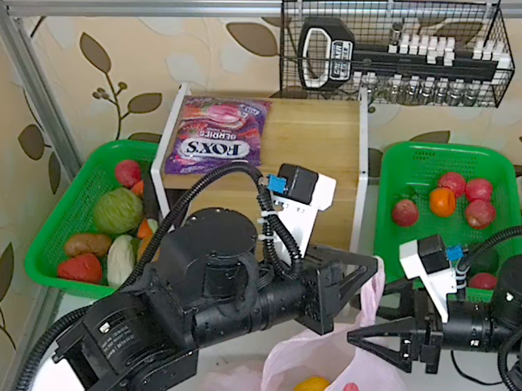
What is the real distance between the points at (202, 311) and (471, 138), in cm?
88.4
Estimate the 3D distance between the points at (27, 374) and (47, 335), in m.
0.032
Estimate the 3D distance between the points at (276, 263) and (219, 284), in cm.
8.0
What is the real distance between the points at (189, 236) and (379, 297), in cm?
27.4
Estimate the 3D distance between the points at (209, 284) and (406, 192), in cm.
80.9
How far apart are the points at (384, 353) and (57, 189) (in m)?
0.876
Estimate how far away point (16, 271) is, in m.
1.003
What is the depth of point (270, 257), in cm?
49.0
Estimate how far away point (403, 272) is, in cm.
58.3
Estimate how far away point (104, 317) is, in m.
0.422
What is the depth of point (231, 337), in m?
0.472
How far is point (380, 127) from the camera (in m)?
1.148
